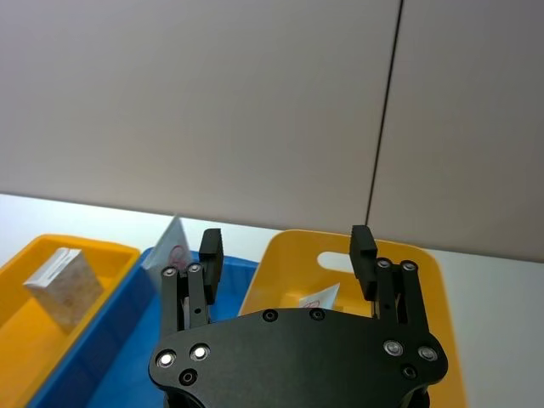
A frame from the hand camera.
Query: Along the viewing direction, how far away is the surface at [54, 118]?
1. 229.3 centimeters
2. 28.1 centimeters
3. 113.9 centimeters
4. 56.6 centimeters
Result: 4
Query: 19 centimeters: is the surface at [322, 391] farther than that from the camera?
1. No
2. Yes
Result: 1
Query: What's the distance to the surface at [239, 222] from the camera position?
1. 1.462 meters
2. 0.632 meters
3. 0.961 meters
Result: 2
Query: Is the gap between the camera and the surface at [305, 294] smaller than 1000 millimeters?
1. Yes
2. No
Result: 1
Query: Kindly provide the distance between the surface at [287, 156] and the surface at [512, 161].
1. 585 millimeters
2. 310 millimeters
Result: 2
